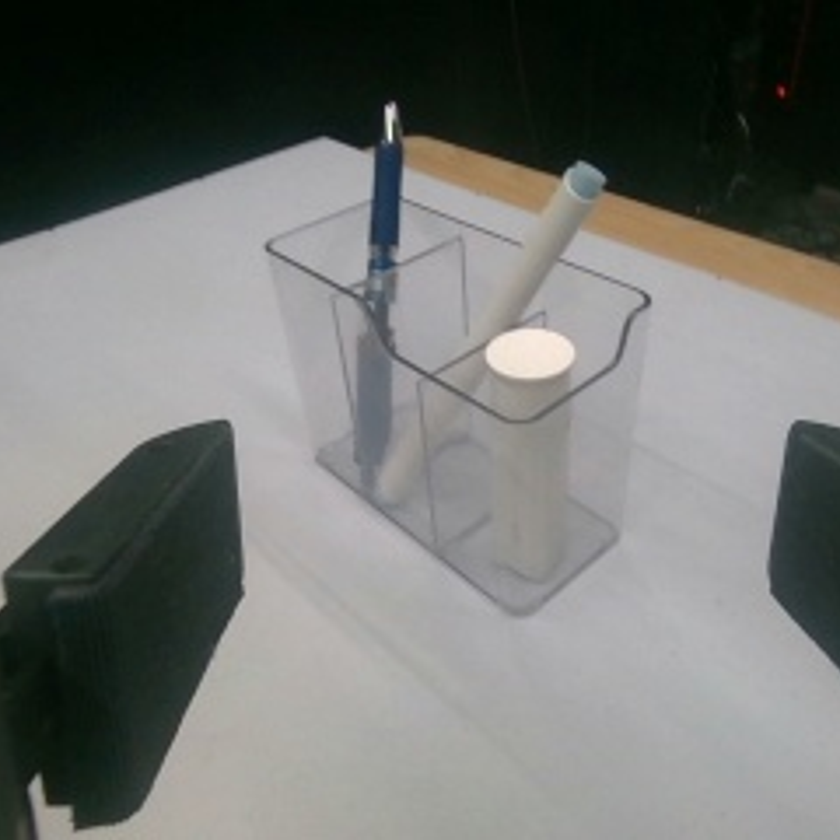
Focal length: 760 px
What depth does the camera see the blue pen at <372, 348> at? -> 9.6 in
depth from camera for the white tube at <533, 355> -> 8.9 in
what is distance between the blue pen at <372, 348> and the white tube at <533, 355> -> 2.1 in
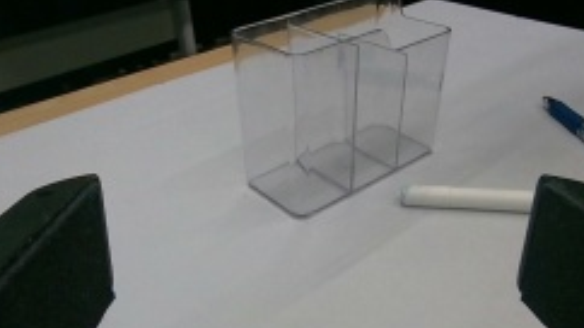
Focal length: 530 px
What depth does the camera see the white marker at <421, 196> at? -> 12.5 in
depth from camera for the organiser -> 10.8 in
what is distance between the organiser at <339, 63> and the white marker at <421, 196> -> 3.8 in
